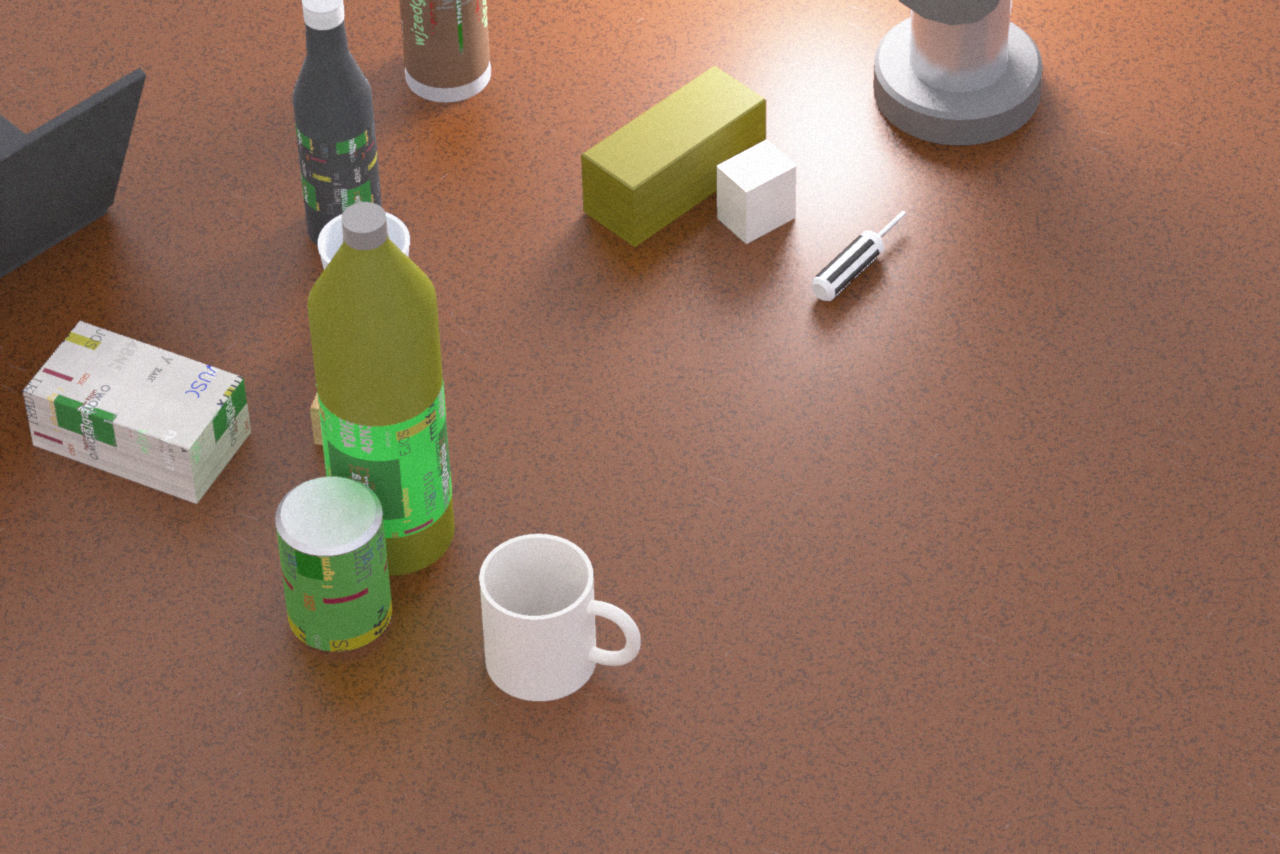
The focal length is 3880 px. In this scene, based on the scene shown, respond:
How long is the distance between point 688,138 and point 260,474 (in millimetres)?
436

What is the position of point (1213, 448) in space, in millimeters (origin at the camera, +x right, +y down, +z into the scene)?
(422, 16, 2850)

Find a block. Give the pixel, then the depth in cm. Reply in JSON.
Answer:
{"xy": [670, 155], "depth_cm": 298.7}

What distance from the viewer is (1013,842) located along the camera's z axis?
2603mm

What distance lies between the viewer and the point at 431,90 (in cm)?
312.3

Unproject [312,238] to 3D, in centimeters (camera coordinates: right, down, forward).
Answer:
(-25.5, -14.7, 301.6)

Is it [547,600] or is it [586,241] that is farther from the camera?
[586,241]

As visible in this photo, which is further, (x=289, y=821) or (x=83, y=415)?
(x=83, y=415)

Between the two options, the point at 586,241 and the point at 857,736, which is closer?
the point at 857,736

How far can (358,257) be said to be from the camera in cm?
259.0

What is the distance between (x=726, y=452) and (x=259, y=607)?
36.5cm

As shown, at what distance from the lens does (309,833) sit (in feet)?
8.60

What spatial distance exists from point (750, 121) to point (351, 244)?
1.769 ft

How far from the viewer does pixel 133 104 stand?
2901 millimetres

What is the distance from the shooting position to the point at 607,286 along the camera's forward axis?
297.9 centimetres

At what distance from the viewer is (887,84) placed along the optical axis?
10.114ft

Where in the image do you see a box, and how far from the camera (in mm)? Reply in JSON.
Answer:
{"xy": [137, 411], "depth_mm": 2813}

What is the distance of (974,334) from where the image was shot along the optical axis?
2.94 m

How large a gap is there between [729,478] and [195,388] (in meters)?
0.40
